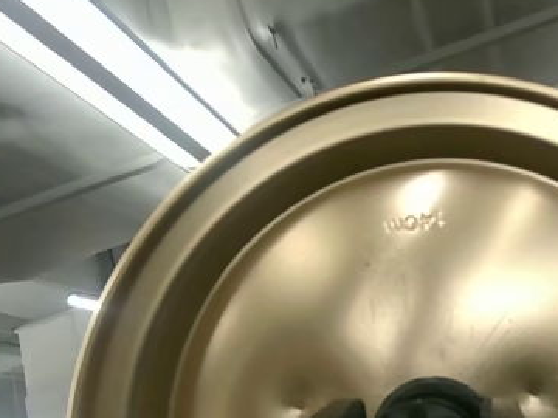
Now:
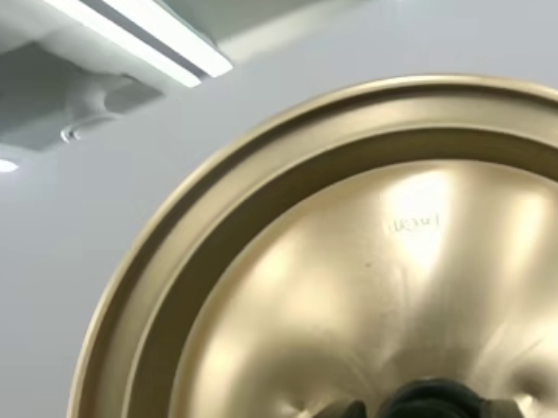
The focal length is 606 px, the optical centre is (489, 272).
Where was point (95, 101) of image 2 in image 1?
hidden
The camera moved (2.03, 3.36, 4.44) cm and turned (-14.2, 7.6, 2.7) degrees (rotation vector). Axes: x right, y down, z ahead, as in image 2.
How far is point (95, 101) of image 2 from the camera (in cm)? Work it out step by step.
Same point in image 1: hidden, so can't triangulate
Estimated depth ≈ 103.2 cm
